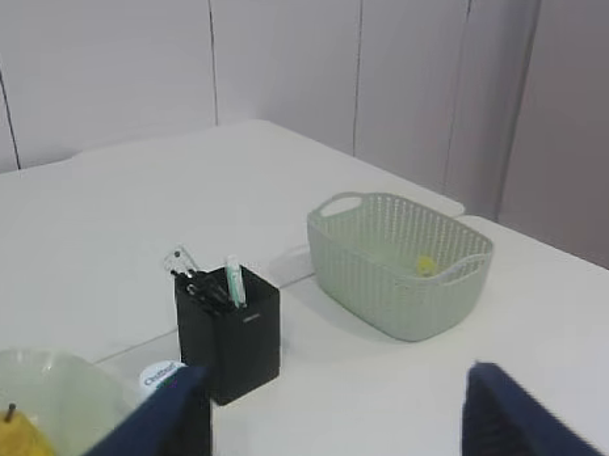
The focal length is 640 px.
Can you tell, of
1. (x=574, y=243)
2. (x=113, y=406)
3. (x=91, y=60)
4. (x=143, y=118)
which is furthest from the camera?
(x=574, y=243)

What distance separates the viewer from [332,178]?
3.688ft

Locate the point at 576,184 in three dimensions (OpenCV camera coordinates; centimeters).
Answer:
(85.1, -13.7, 200.1)

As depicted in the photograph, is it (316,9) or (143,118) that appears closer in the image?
(143,118)

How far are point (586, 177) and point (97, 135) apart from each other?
1.469 metres

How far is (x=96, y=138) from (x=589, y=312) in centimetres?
89.7

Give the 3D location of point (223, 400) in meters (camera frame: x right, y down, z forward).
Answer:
(-0.077, 0.164, 0.613)

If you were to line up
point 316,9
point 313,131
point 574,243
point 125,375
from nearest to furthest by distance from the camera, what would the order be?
point 125,375 → point 316,9 → point 313,131 → point 574,243

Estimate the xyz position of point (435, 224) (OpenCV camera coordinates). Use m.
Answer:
(0.164, -0.004, 0.804)

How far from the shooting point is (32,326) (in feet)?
2.374

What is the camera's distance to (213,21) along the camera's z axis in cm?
126.8

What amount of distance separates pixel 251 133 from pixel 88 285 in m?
0.605

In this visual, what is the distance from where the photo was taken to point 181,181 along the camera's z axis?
3.598 ft

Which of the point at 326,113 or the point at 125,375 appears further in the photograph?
the point at 326,113

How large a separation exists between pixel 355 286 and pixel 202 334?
20.6cm

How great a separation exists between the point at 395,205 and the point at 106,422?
45.6 cm

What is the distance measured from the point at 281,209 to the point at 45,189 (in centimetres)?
38.2

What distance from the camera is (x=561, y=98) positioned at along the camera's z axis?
75.10 inches

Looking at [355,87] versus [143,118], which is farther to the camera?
[355,87]

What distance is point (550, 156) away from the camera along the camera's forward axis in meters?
1.990

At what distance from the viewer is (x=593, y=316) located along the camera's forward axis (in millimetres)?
760

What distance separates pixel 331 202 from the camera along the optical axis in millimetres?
821

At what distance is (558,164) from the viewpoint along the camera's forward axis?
78.40 inches
